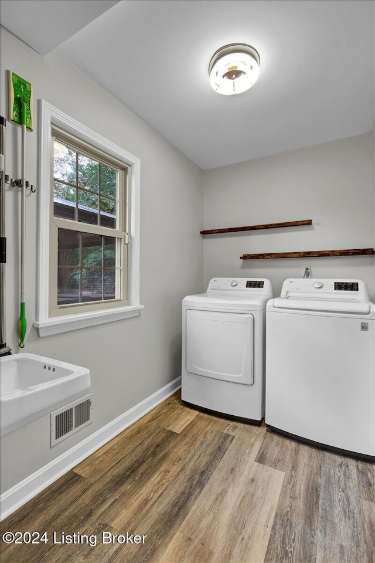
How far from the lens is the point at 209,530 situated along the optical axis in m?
1.25

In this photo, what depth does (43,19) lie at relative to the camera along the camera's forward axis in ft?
4.11

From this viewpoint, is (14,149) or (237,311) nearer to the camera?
(14,149)

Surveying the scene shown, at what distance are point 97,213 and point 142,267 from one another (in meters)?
0.55

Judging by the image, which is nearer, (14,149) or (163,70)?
(14,149)

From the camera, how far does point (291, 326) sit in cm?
191

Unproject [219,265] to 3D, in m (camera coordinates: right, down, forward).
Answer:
(0.37, -0.19, 3.12)

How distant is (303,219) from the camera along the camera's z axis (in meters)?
2.66

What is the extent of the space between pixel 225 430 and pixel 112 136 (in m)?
2.34

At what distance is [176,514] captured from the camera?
1331mm

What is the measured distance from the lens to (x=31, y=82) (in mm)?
1433

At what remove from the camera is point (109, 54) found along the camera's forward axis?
1574 mm

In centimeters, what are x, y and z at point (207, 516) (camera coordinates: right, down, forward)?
(10, 116, 132)

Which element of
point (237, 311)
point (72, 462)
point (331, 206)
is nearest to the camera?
point (72, 462)

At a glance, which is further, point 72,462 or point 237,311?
point 237,311

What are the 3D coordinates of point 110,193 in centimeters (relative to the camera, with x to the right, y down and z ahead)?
(-59, -67, 207)

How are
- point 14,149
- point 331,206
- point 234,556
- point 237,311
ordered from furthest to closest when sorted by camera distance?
point 331,206 > point 237,311 > point 14,149 > point 234,556

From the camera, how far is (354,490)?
4.88 feet

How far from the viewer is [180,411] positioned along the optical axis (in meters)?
2.31

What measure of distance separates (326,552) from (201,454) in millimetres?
803

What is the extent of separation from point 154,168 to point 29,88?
1106 millimetres

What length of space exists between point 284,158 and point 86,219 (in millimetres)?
2071

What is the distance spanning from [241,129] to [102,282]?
1.76m
